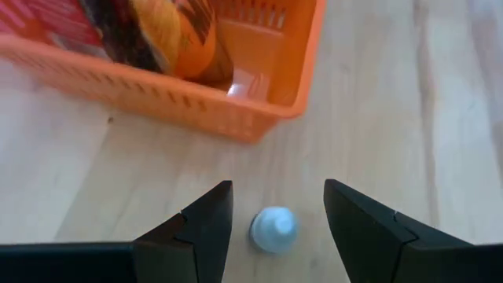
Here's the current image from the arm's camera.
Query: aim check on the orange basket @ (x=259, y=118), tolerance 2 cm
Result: no
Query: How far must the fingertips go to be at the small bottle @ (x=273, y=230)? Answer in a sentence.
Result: The separation between the fingertips and the small bottle @ (x=273, y=230) measures 2.1 cm.
